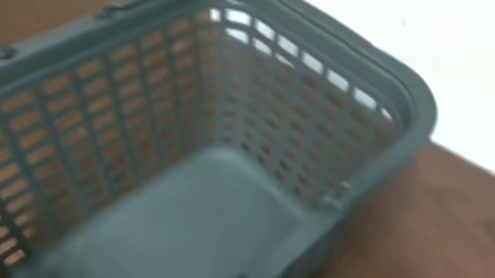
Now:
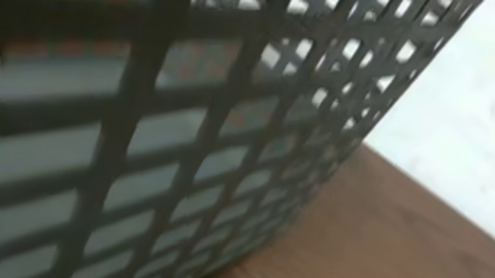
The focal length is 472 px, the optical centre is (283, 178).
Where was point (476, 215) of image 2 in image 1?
out of view
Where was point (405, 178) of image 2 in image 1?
[443, 154]
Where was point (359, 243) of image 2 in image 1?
[392, 236]
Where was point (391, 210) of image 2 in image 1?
[424, 195]
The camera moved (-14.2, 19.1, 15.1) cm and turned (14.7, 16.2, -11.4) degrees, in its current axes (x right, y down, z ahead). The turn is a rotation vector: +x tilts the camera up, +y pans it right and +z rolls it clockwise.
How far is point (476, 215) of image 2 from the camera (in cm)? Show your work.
Same point in image 1: out of view, so can't triangulate
Estimated depth ≈ 62.6 cm
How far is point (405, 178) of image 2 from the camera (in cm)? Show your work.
Same point in image 1: (443, 154)
Lens distortion: small
With the camera's turn undone = (443, 154) rotated by (-14.7, -16.2, 11.4) degrees = (296, 293)
Shift in y = 293 - 178 = 115 px
Pixels from centre = 293 - 178 = 115 px
Depth = (focal length × move down - pixels from centre × move ahead) / shift = (472 × 19.1 - 115 × 15.1) / 115 = (9015.2 - 1736.5) / 115 = 7278.7 / 115 = 63.3 cm
